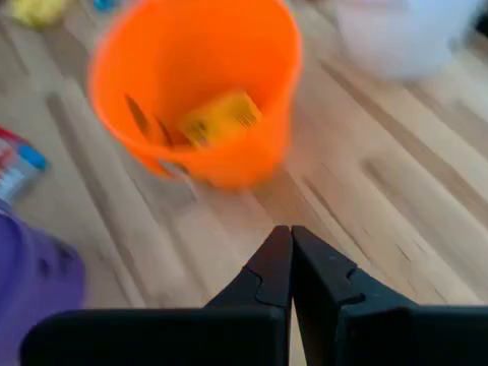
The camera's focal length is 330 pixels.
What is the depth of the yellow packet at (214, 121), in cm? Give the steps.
Physical size ~ 7.4 cm
Edge pixels: (185, 137), (253, 101)
Size in the image = sqrt((253 - 185)**2 + (137 - 101)**2) = 77 px
Depth = focal length * physical size / size in the image = 330 * 7.4 / 77 = 31.7 cm
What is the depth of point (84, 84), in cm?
38.0
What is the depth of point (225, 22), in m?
0.271
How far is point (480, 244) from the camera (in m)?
0.258
